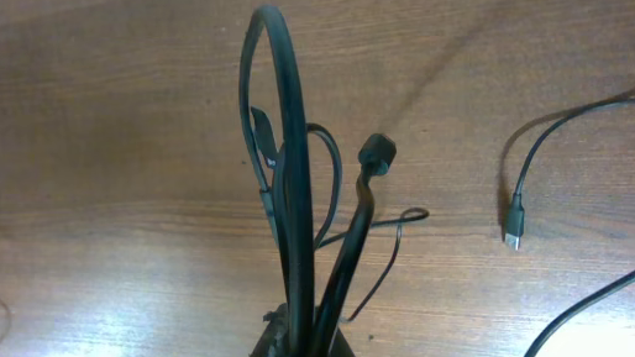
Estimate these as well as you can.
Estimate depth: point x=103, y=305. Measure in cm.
47.6 cm
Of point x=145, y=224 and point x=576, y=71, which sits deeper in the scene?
point x=145, y=224
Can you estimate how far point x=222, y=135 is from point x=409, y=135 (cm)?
19.1 cm
